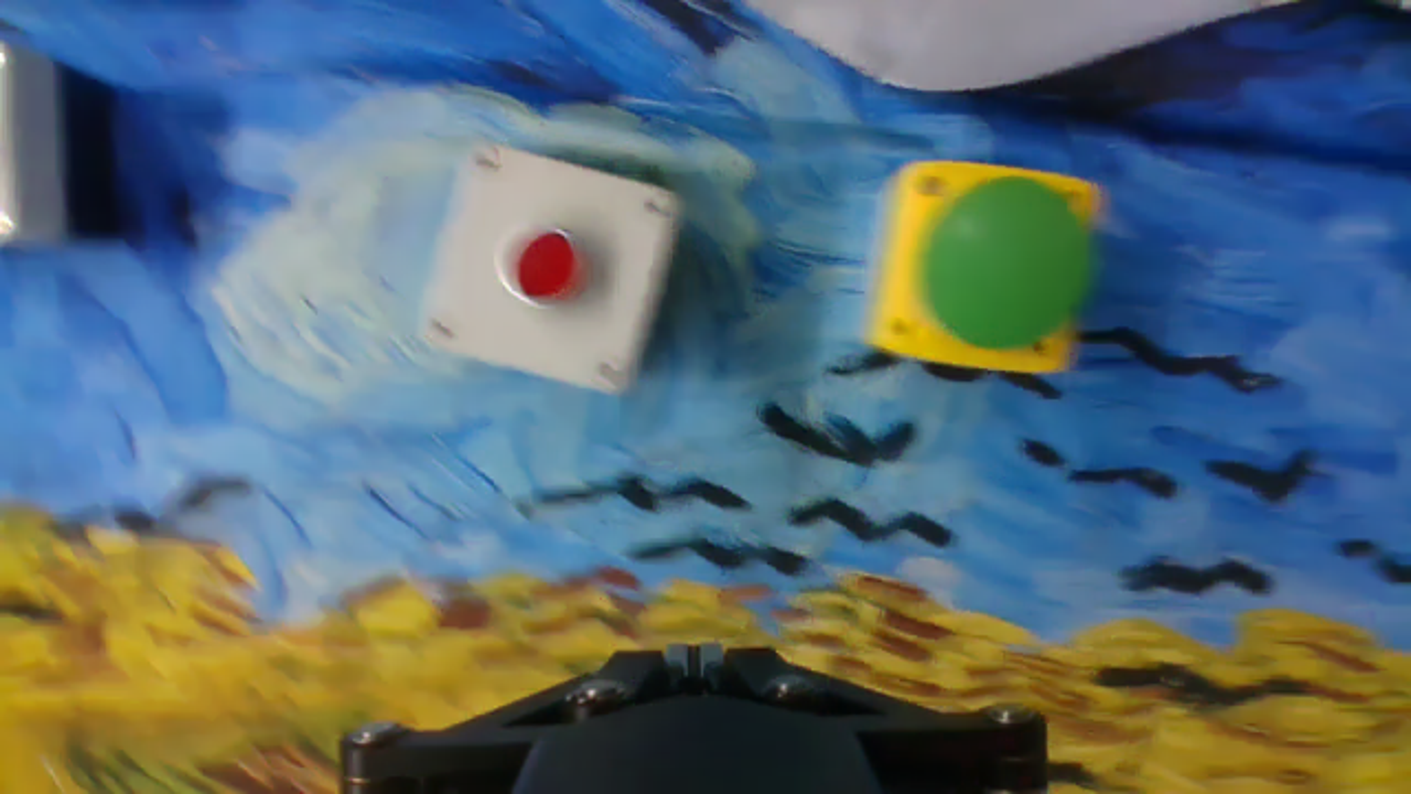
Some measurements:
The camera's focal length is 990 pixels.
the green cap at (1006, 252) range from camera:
34.7 centimetres.
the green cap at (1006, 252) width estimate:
6.0 centimetres.
